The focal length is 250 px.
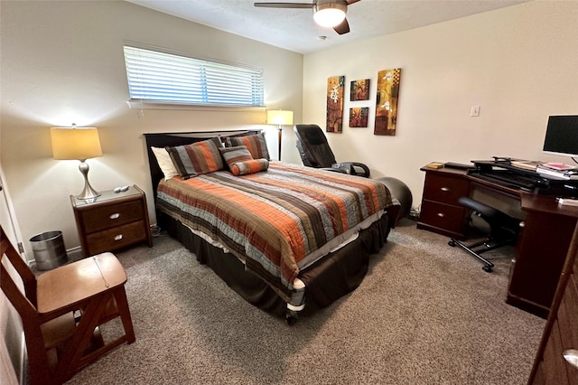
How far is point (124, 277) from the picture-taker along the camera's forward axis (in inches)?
55.4

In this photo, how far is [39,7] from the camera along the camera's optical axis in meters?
2.04

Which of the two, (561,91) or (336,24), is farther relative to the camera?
(561,91)

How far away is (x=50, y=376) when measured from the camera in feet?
3.99

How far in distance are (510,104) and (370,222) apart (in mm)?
1973

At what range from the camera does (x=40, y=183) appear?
2.25m

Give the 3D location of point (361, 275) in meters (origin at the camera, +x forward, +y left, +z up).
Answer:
(2.10, -0.60, -0.69)

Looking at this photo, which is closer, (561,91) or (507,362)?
(507,362)

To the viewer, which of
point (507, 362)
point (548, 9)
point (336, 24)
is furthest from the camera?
point (548, 9)

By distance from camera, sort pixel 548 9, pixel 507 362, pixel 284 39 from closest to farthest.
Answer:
1. pixel 507 362
2. pixel 548 9
3. pixel 284 39

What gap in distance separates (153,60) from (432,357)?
11.8ft

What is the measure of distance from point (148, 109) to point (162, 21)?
0.96 m

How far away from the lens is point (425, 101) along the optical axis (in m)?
3.21

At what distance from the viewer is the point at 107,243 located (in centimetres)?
231

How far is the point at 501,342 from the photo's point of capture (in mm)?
1525

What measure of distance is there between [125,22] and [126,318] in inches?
107

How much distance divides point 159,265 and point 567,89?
13.3 ft

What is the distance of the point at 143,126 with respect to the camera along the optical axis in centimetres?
277

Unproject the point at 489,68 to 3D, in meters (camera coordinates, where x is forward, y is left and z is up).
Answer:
(2.70, -2.14, 1.33)

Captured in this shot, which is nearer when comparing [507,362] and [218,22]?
[507,362]

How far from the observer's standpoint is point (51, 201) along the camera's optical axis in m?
2.33

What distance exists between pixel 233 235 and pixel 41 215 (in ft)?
6.35

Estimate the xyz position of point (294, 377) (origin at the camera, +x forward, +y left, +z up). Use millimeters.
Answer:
(1312, -30, -958)
